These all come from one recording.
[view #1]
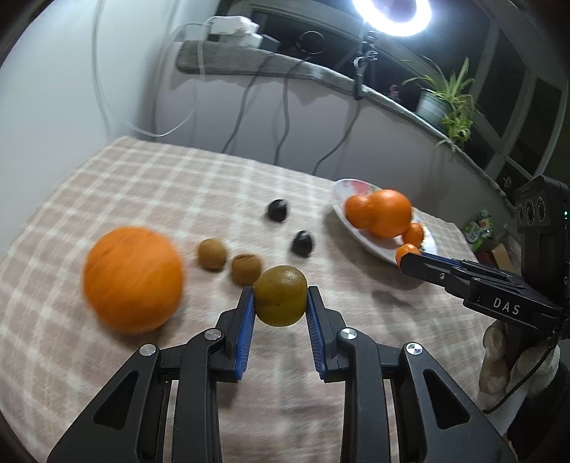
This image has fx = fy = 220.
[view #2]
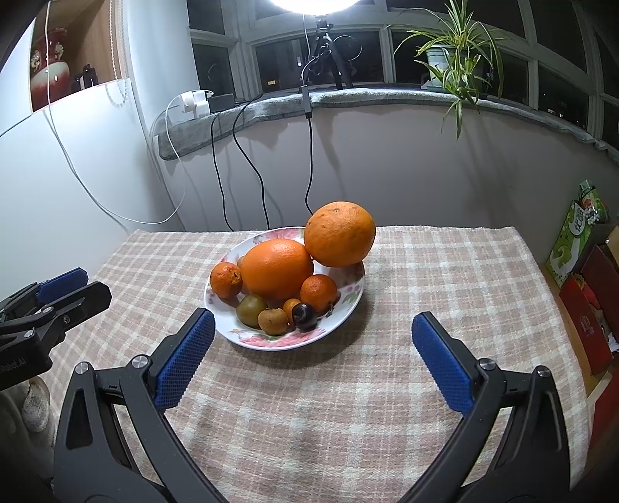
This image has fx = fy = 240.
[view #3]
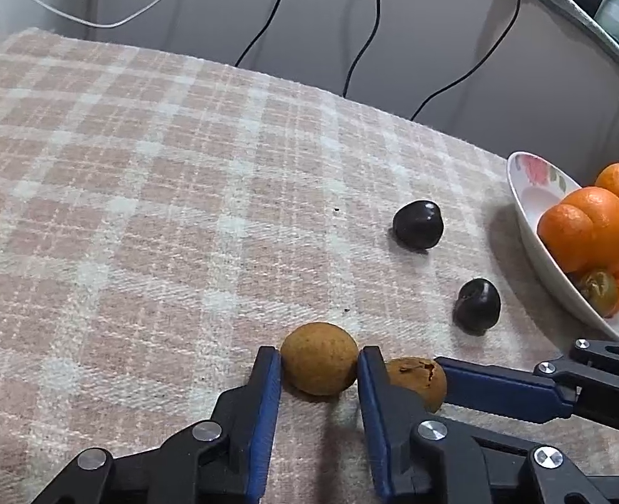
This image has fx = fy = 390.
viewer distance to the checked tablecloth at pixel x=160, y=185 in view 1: 23.1 centimetres
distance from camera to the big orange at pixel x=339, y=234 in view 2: 21.4 centimetres
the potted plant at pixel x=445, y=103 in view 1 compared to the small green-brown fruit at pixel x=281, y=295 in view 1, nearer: the small green-brown fruit
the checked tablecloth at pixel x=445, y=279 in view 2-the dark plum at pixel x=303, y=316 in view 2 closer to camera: the dark plum
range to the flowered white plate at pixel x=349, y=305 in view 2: 21.1 centimetres
